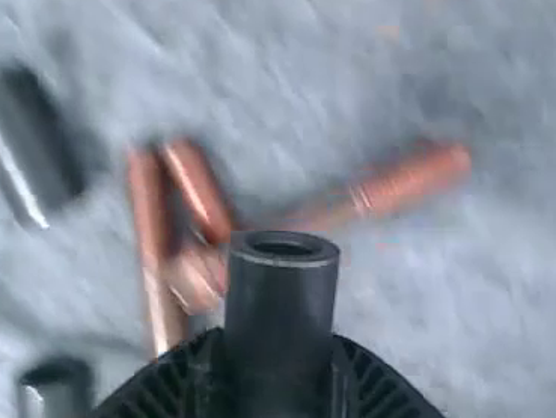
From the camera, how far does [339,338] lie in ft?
0.40

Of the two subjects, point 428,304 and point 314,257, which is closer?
point 314,257

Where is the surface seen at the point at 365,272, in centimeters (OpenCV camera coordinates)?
(2.3, 1.6, 17.5)

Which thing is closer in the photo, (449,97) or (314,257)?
(314,257)

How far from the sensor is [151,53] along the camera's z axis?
16.7cm

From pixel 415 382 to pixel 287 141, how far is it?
0.07 metres

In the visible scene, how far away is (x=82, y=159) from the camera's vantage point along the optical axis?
0.17 meters

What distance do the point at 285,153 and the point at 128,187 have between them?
0.04m

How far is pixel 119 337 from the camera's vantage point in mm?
184

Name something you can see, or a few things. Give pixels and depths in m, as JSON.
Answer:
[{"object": "bolts", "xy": [202, 192], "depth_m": 0.164}]

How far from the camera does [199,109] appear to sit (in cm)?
16.8

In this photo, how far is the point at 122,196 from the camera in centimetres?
17.5

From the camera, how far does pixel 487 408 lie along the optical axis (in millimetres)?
181

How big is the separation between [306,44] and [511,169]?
0.06 m

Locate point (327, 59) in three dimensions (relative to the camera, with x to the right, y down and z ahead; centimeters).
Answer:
(1.2, -3.6, 16.4)

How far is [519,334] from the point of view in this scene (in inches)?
6.91

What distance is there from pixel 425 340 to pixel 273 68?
8.1 centimetres
